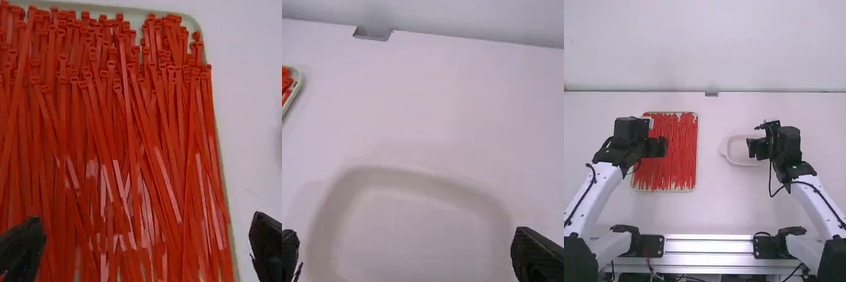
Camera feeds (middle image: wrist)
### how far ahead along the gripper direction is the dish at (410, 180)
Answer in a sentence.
Moving straight along its axis, the tool tip reaches the level of the dish at (410, 180) after 6.0 in.

